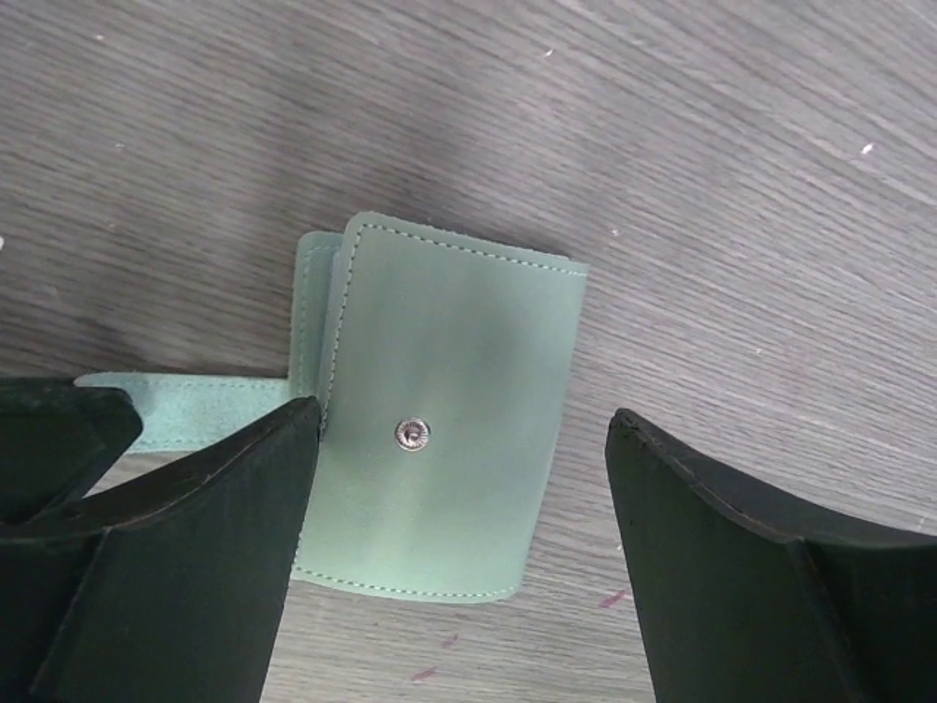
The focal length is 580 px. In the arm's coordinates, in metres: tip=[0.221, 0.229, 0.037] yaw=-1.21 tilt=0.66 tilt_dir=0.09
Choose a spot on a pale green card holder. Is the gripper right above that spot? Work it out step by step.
Pale green card holder: at (444, 330)
Going straight down, the gripper lands at: (459, 420)
Offset right in the image ~ -0.004 m
Offset up in the image ~ 0.024 m
Image right, in the arm's axes = (cos(yaw), sin(yaw)) = (cos(-1.21), sin(-1.21)) = (0.353, -0.936)
Image up, in the arm's axes = (-sin(yaw), cos(yaw)) = (0.936, 0.353)
Move = offset right * image right + offset up * image up = -0.004 * (0.353, -0.936) + 0.024 * (0.936, 0.353) = (0.021, 0.012) m
New position = tip + move = (0.221, 0.229) + (0.021, 0.012) = (0.242, 0.241) m
Distance to move = sqrt(0.021**2 + 0.012**2) = 0.024 m
Lined up (within 0.02 m)? 0.024 >= 0.02, so no
